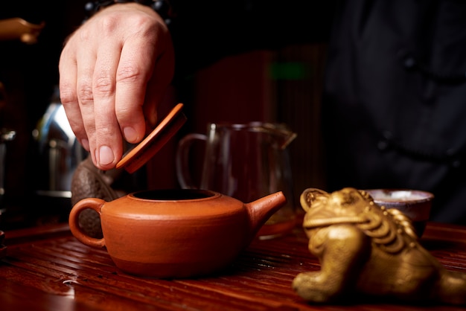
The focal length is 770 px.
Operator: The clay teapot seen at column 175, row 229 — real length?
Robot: 6.5 in
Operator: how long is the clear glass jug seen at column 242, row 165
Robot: 4.9 in
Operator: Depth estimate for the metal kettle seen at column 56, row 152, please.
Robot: 35.8 in
